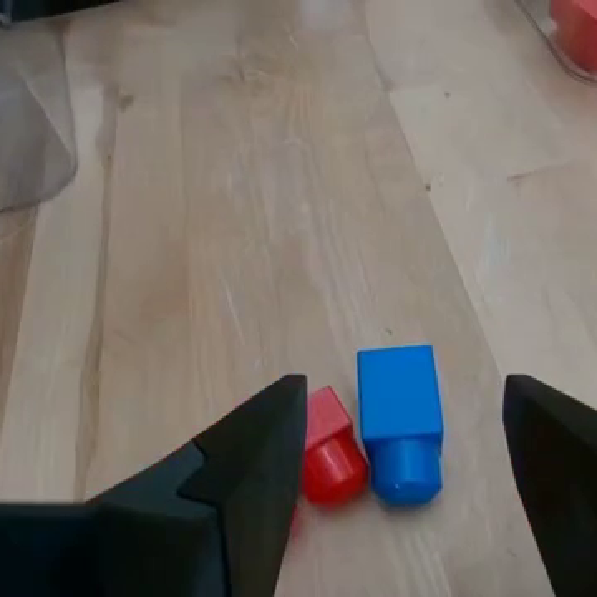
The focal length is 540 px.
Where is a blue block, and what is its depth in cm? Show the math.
Location: (402, 417)
Opposite edges: (396, 348), (406, 504)
Span in the image = sqrt((406 - 396)**2 + (504 - 348)**2) = 156 px
True span ~ 6.0 cm
Depth = focal length * true span / span in the image = 540 * 6.0 / 156 = 20.8 cm
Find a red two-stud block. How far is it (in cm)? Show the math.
Location: (335, 475)
Opposite edges: (334, 395), (334, 504)
Span in the image = 504 - 395 = 109 px
True span ~ 4.2 cm
Depth = focal length * true span / span in the image = 540 * 4.2 / 109 = 20.8 cm
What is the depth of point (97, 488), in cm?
23.5
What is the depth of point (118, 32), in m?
0.447
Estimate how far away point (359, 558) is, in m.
0.209
